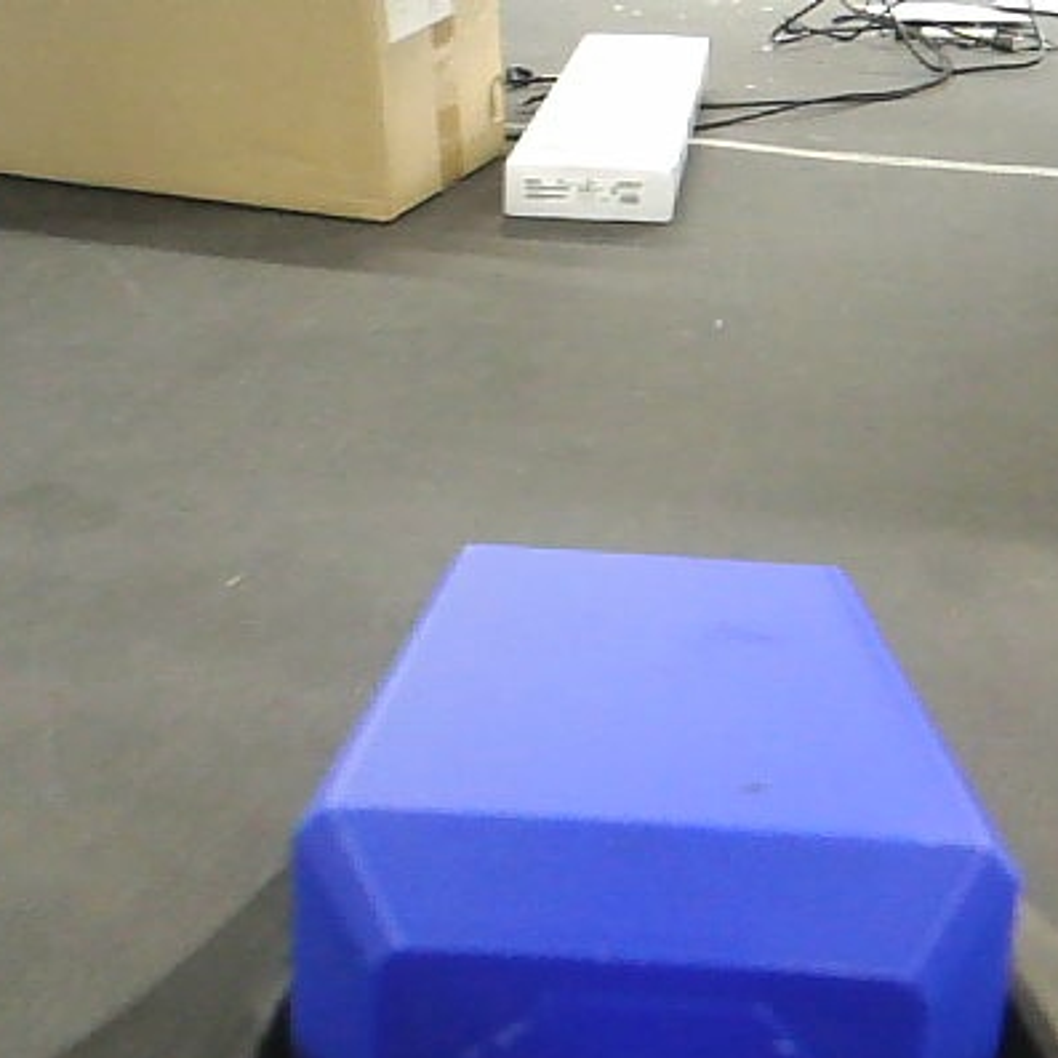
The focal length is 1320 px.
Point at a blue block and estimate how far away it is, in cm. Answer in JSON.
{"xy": [648, 851], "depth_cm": 8.9}
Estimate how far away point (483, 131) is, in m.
1.215
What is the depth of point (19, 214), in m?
1.081
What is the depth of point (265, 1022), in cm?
8.9
